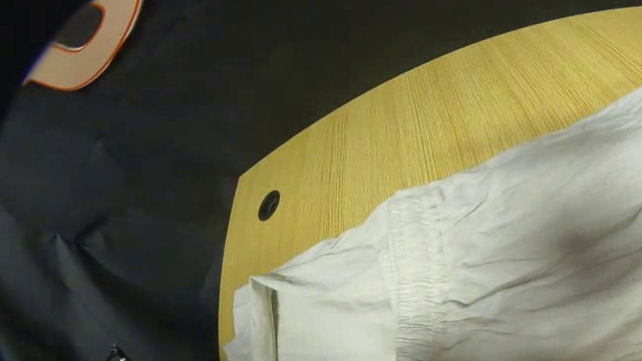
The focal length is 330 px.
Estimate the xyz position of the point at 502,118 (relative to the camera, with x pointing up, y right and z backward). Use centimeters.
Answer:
(8.6, 18.7, -30.7)

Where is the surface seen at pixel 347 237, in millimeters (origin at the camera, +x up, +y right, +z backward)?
(-69, 28, -344)

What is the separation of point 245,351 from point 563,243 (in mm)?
420

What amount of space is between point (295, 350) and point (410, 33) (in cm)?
47.5

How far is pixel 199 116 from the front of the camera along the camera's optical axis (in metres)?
0.52

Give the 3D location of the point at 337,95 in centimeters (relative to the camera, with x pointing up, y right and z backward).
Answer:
(15.9, 1.7, -52.5)

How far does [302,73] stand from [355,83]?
0.291 ft

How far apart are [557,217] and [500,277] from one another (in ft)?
0.21

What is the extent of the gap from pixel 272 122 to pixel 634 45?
0.56m

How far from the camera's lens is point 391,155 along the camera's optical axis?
40.2cm

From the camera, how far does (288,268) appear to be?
39.3 centimetres

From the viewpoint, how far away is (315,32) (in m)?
0.41

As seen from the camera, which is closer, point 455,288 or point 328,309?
point 455,288

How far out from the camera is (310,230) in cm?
44.0

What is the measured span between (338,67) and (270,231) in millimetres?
303

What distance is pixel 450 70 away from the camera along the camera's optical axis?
0.41 m

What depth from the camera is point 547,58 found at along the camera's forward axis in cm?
31.0

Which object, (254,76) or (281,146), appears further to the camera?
(281,146)

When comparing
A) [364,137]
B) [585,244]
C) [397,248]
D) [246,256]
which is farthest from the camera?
[246,256]

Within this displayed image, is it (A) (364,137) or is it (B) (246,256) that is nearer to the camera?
(A) (364,137)

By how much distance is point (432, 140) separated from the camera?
1.196 ft

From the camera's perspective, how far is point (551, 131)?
0.828 feet

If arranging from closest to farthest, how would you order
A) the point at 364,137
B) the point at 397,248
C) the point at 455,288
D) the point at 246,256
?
1. the point at 455,288
2. the point at 397,248
3. the point at 364,137
4. the point at 246,256
